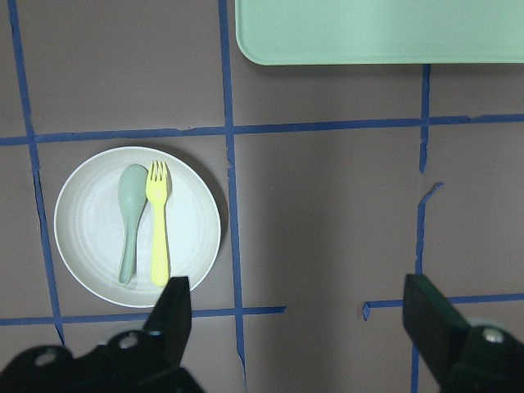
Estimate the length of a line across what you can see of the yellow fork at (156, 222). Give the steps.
Physical span ≈ 15.8 cm
Endpoints: (156, 161), (158, 285)
Span in the image = √((158 − 156)² + (285 − 161)²) = 124 px
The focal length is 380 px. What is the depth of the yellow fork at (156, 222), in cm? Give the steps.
Distance from the camera = focal length × physical span / span in the image = 380 × 15.8 / 124 = 48.4 cm
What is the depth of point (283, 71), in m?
0.456
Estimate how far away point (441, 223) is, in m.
0.495
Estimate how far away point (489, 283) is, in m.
0.512
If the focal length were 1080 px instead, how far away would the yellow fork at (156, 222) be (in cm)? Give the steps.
Distance from the camera = focal length × physical span / span in the image = 1080 × 15.8 / 124 = 137.6 cm
